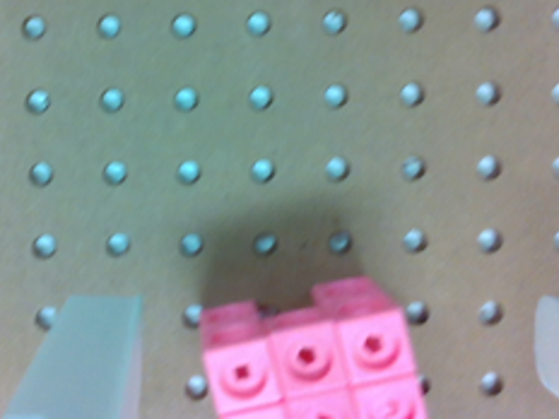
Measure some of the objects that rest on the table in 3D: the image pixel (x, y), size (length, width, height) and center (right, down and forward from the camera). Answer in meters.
pink plastic block: [328, 294]; [0.021, 0.004, 0.021]; [0.020, 0.026, 0.251] m

